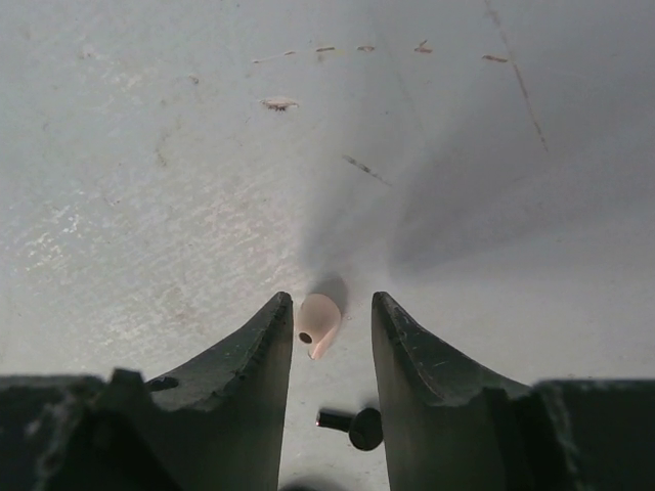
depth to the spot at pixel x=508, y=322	16 centimetres
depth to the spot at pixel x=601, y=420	3 centimetres
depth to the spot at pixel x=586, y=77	12 centimetres
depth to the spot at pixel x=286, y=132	14 centimetres
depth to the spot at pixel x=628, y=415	3 centimetres
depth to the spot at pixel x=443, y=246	15 centimetres
